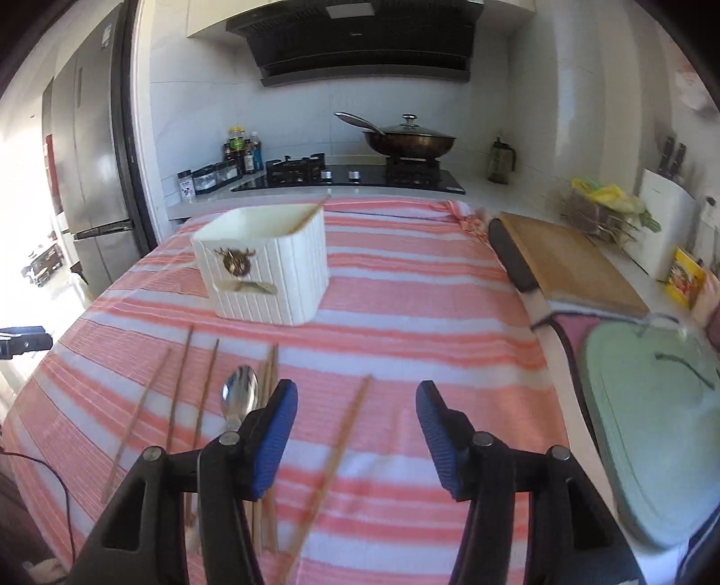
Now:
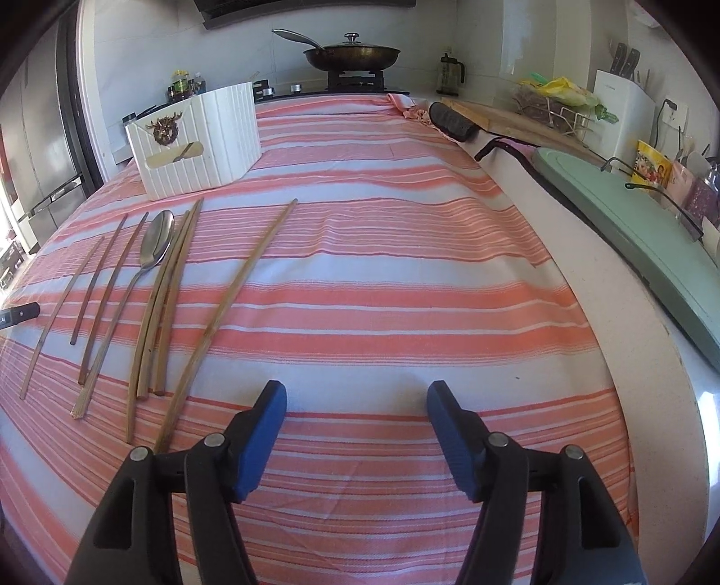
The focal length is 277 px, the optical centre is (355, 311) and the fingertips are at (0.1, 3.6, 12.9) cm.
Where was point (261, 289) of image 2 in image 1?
[349, 480]
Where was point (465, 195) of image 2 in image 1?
[518, 379]
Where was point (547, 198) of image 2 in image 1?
[578, 410]
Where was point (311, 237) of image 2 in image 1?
[388, 431]
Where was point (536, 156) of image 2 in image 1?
[582, 355]
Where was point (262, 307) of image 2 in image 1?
[352, 497]
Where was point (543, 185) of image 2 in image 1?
[578, 396]
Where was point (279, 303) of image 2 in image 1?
[366, 497]
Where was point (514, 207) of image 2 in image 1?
[554, 388]
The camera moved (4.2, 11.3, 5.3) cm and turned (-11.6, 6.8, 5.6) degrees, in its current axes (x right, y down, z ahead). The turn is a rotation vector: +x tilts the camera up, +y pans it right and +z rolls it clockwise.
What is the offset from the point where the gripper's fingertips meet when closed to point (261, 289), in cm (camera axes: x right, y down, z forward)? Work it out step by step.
Match in image 1: (349, 480)
Lens distortion: too large to triangulate
Depth ~ 16.8 cm
Right of the camera ~ -6.0 cm
Down from the camera ~ -1.4 cm
From the fingertips = (right, down, depth) - fingertips = (-6.0, -1.4, 16.8) - (0.1, 3.6, 12.9) = (-6.1, -5.0, 3.9) cm
Would closing now pinch that exact spot? no
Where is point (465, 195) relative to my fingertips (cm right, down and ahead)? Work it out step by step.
Match in image 1: (518, 379)
Lens distortion: too large to triangulate
Depth ~ 22.7 cm
Right of the camera ~ 10.3 cm
Down from the camera ~ -10.8 cm
From the fingertips = (right, down, depth) - fingertips = (10.3, -10.8, 22.7) - (0.1, 3.6, 12.9) = (10.2, -14.4, 9.8) cm
Would closing now pinch that exact spot? no
